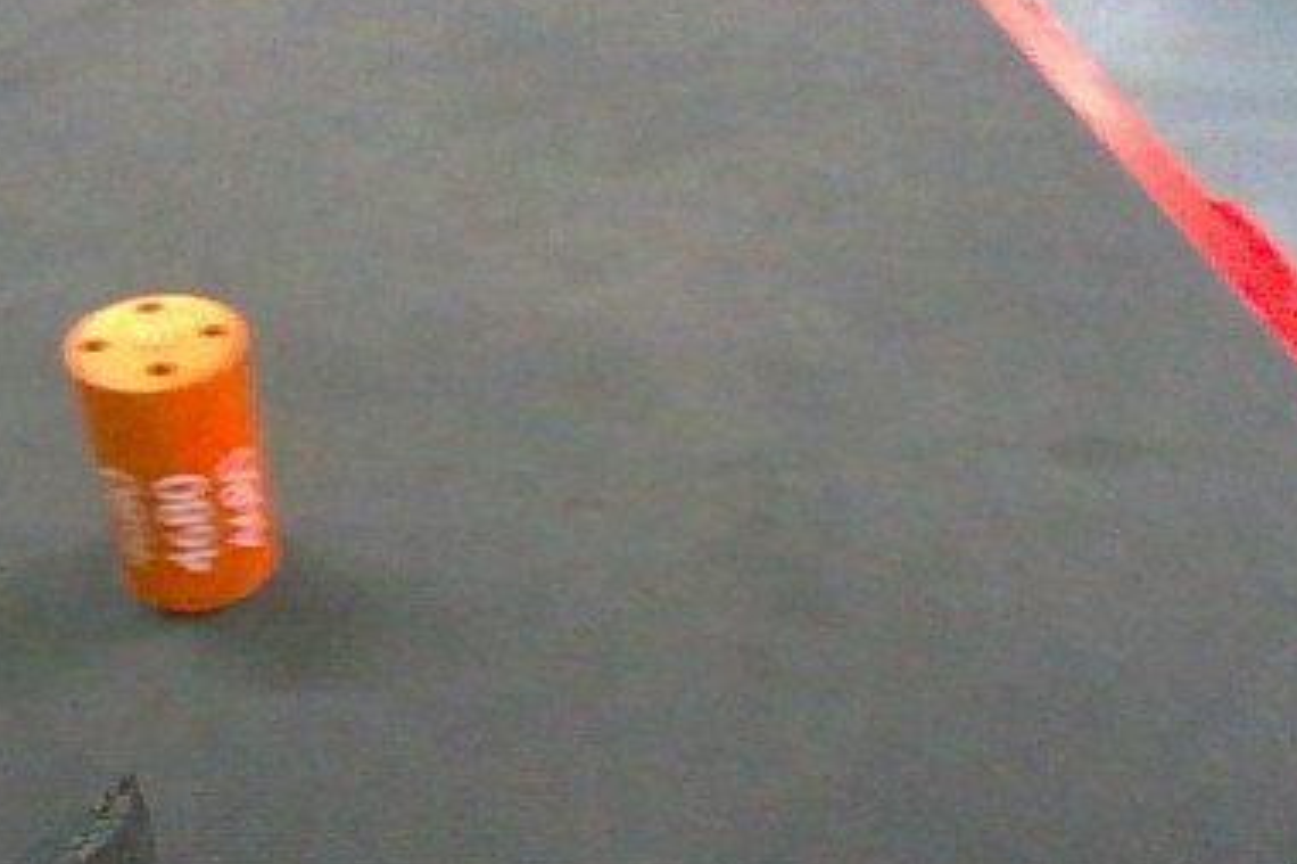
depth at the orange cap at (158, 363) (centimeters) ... 35.0
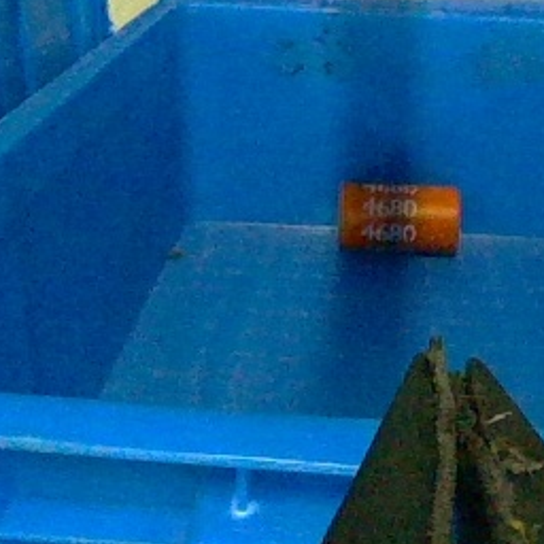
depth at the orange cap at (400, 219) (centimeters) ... 54.7
